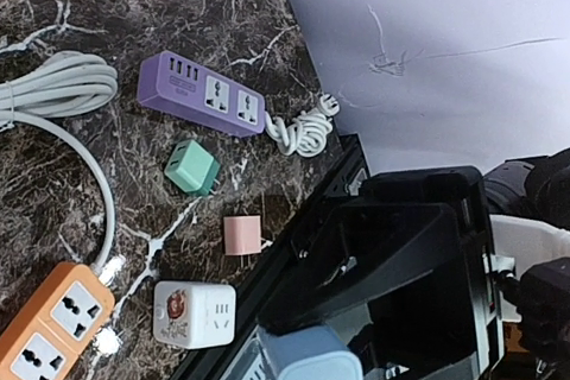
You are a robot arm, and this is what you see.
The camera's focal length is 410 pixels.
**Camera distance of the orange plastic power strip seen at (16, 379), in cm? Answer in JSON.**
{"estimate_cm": 22.6}

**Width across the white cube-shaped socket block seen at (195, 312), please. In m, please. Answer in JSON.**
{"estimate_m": 0.075}

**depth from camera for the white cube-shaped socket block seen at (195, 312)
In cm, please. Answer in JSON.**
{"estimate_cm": 33.6}

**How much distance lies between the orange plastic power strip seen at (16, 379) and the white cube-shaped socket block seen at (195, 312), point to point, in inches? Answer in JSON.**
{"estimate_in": 6.2}

